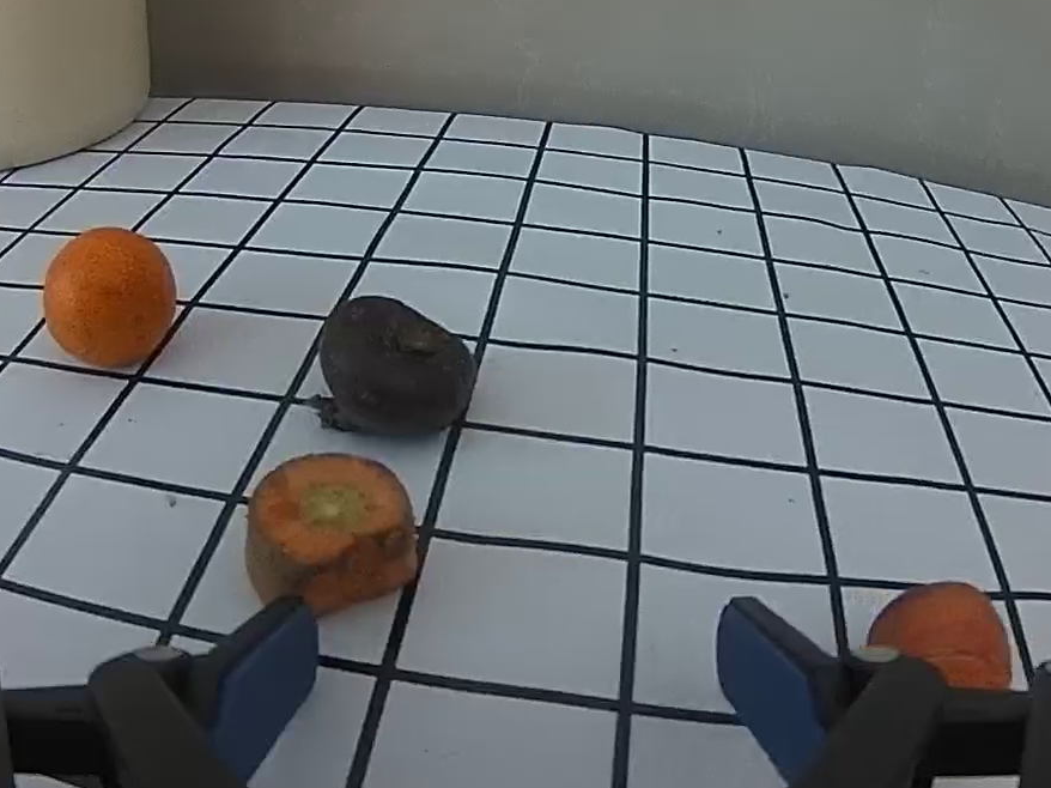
If I poke the left side of the small orange @ (108, 284), as seen in the image, does it move closer to the dark wrinkled fruit @ (400, 375)? Yes
Is it untrue that the dark wrinkled fruit @ (400, 375) is not left of the small orange @ (108, 284)? No
